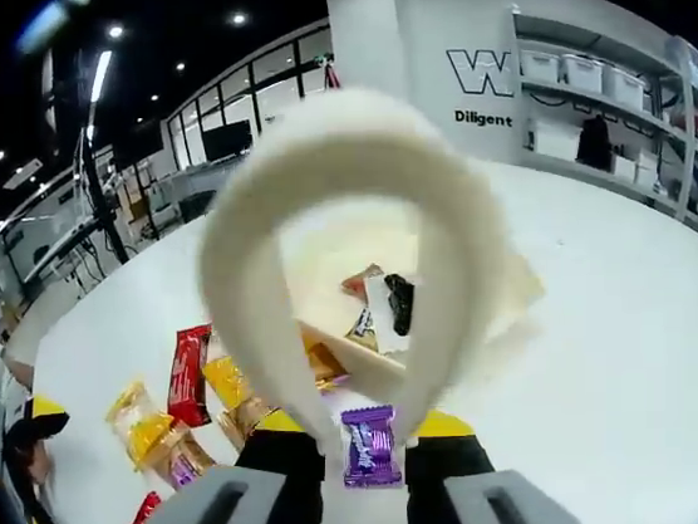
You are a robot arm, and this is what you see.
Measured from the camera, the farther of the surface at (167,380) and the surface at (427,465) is the surface at (167,380).
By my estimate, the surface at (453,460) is 5.8 cm from the camera.
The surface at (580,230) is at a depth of 30.2 cm.
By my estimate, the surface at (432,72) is 187.9 cm from the camera.
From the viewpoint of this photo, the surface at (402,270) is 24.3 cm away.
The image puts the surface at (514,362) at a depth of 14.8 cm.
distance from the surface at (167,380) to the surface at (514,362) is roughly 27.4 cm
